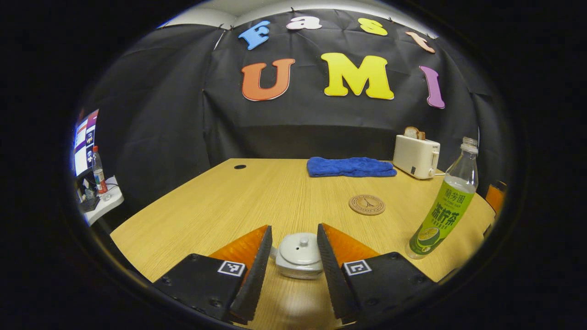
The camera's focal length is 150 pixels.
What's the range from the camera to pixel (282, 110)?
About 0.636 m.
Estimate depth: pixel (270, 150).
0.704 m from the camera.
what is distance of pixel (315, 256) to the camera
I'd say 0.113 m.
